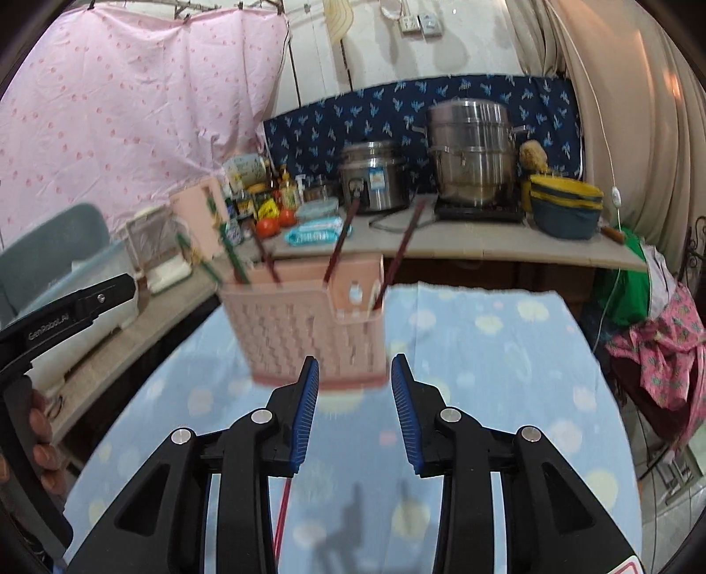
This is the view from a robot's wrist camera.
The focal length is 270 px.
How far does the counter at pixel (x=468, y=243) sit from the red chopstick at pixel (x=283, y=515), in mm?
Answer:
637 mm
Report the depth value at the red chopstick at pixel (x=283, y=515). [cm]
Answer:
18.7 cm
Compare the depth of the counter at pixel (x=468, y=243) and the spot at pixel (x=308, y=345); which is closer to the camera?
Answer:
The spot at pixel (x=308, y=345)
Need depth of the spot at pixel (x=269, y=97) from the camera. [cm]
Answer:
107.9 cm
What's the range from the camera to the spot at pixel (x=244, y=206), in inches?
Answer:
39.5 in
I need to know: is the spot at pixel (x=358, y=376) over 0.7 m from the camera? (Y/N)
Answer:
N
